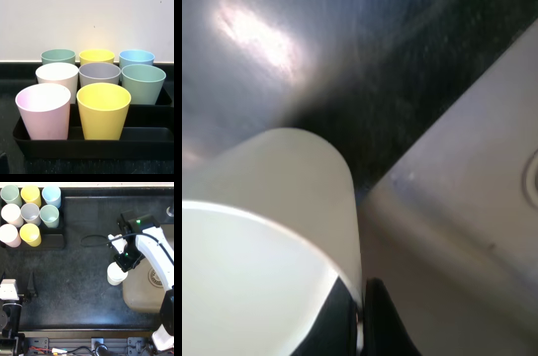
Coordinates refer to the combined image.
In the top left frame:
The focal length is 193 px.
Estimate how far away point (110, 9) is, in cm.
41.8
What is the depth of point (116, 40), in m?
0.452
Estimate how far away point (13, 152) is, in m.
0.295
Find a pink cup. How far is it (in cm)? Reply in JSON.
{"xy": [44, 111], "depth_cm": 23.8}
